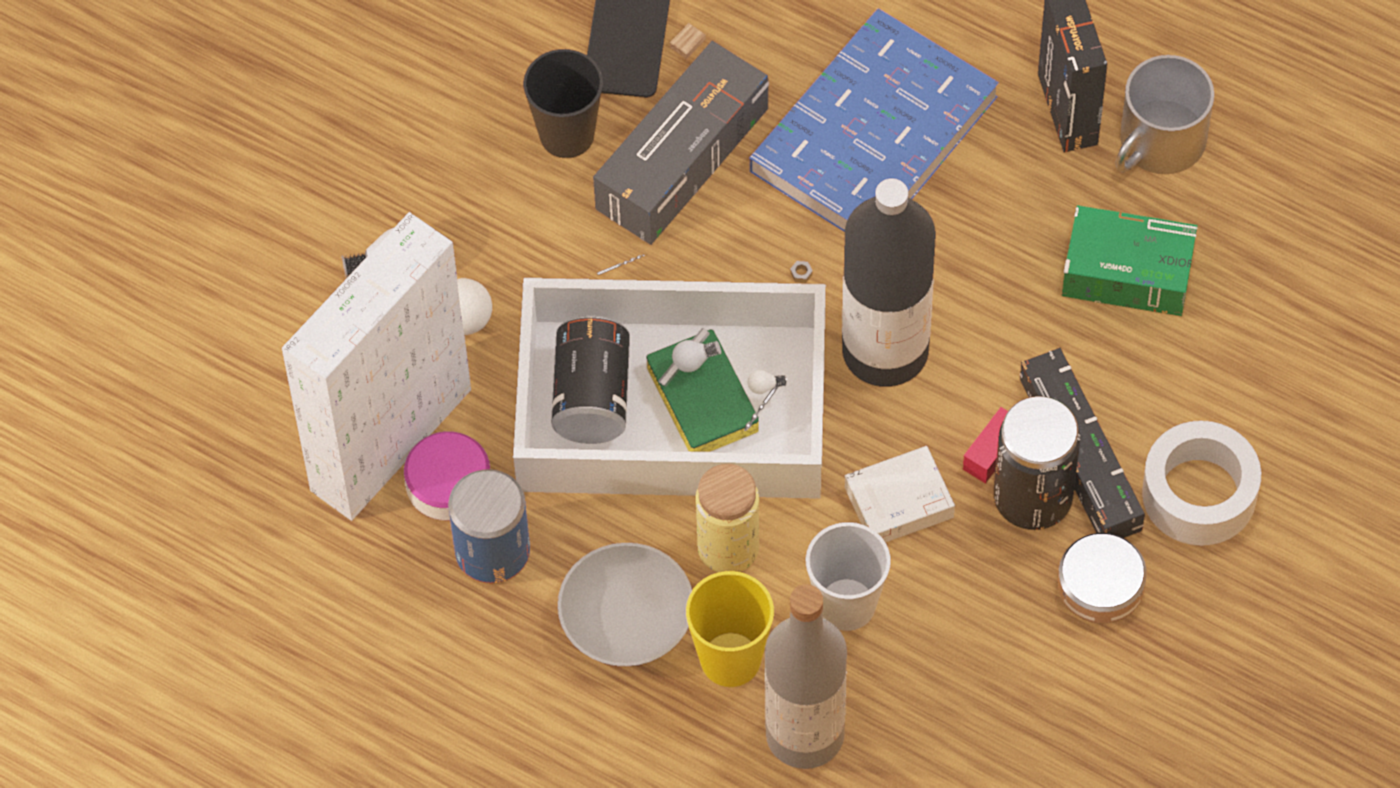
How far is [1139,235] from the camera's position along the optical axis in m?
4.71

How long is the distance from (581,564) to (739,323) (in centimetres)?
31.8

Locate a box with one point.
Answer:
(1095, 451)

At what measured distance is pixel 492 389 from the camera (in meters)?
4.69

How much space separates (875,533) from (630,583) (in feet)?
0.84

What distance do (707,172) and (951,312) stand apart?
29.2cm

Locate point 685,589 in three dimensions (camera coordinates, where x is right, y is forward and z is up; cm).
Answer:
(-1.4, 455.9, -19.0)

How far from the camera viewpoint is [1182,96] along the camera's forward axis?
15.804 ft

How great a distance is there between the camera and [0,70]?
4.88 metres

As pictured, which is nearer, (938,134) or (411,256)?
(411,256)

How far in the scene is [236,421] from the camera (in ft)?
15.36

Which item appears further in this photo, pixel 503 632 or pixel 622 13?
pixel 622 13

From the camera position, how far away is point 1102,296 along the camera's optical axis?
4715 mm

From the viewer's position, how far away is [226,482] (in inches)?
183.06

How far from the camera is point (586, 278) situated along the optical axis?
187.05 inches

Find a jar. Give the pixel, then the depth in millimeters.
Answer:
(727,518), 4484 millimeters

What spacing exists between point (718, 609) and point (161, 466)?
0.59 meters

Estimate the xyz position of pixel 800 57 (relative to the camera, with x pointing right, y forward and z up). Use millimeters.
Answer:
(104, 4870, 350)
